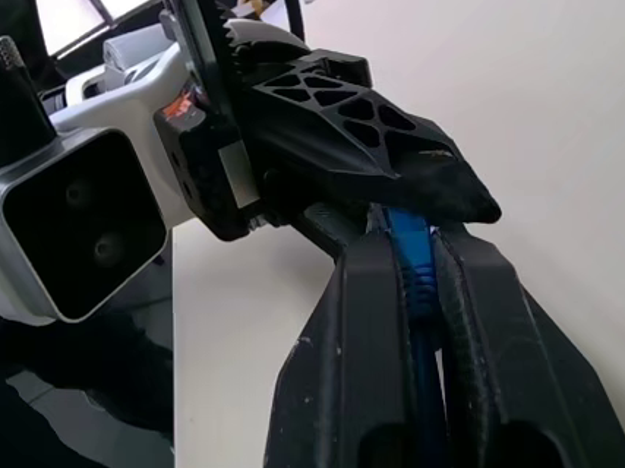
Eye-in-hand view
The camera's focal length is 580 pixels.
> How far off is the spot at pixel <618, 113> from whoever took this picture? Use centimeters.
26.2 cm
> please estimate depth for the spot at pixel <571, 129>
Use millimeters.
270 mm
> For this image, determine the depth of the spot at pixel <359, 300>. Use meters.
0.071 m
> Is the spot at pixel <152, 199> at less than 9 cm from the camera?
no
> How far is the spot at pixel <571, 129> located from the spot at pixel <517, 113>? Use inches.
1.5 in
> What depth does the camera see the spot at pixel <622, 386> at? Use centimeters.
17.9 cm
